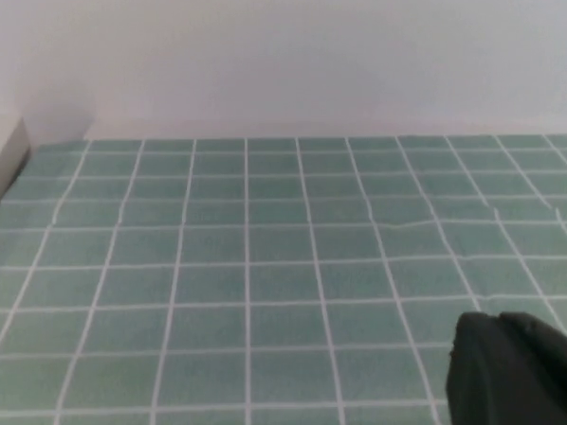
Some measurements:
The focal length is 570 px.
Q: Could you check which is nearer to the camera, the point at [429, 321] or the point at [214, 240]?
A: The point at [429, 321].
Q: Could you check which is nearer to the camera, the point at [542, 378] or the point at [45, 224]?
A: The point at [542, 378].
Q: Could you check which is nearer to the camera, the point at [21, 93] or the point at [39, 216]?
A: The point at [39, 216].
Q: How far off is the point at [542, 378] from the point at [56, 60]?
A: 565 mm.
Q: What's the range from the camera to the point at [56, 60]?
A: 559 mm.
